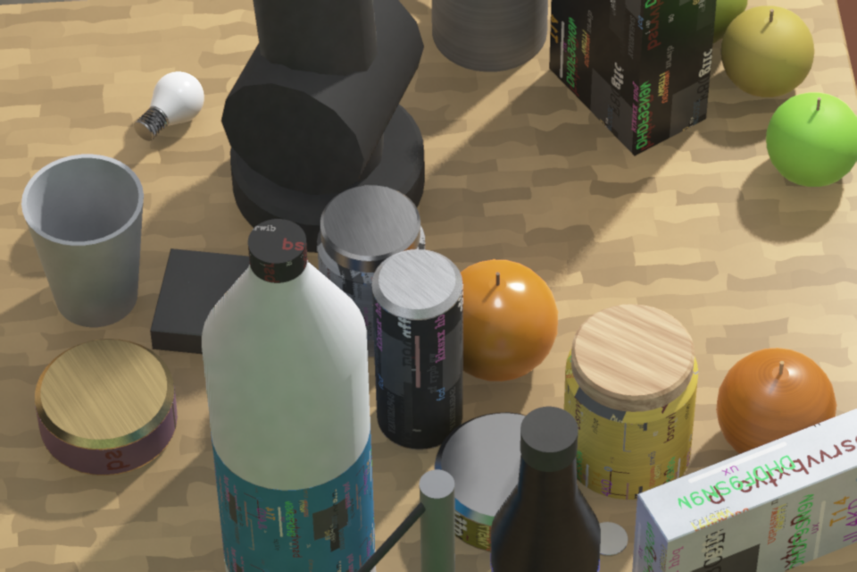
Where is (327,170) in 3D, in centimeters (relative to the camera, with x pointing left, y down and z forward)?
(6.4, -7.2, 191.2)

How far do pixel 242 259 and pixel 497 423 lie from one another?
21.5 centimetres

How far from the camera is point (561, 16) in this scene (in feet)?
6.624

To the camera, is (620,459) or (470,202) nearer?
(620,459)

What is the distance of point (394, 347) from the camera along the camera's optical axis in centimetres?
179.1

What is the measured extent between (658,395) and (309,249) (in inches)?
11.83

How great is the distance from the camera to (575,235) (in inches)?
77.82

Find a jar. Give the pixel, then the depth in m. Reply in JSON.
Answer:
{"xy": [631, 399], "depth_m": 1.764}

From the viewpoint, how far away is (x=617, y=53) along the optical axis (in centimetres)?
197.3

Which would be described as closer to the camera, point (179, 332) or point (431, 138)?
point (179, 332)

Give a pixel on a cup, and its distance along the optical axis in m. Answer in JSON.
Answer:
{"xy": [87, 235], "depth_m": 1.943}

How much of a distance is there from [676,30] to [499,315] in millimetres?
237

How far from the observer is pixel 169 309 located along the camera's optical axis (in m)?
1.914

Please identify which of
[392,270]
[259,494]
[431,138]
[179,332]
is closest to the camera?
[259,494]

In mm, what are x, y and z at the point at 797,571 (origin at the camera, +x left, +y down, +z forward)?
(-219, 169, 1806)

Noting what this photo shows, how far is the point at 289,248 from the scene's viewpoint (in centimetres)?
156.2

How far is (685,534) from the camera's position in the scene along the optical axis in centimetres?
172.5

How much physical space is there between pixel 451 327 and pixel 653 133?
29.5 cm

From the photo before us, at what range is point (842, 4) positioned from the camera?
129.86 inches
